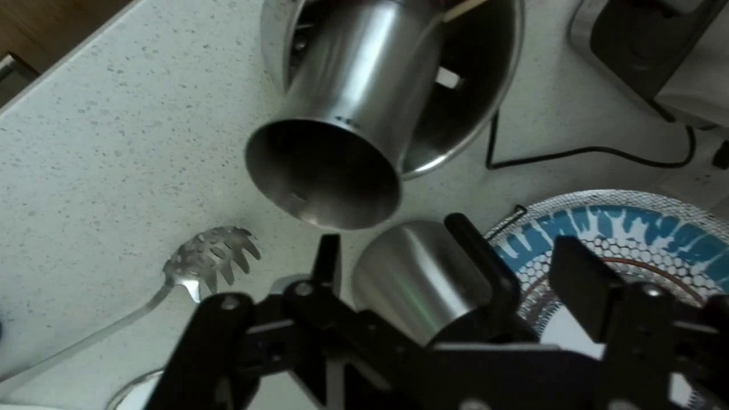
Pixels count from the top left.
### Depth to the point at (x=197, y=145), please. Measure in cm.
Roughly 34.5 centimeters.

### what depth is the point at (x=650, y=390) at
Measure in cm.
Roughly 7.3 centimeters.

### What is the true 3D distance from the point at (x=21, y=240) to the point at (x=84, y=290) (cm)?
Roughly 6.8 centimeters.

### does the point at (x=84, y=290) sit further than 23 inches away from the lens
No.

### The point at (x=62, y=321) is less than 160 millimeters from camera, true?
No.

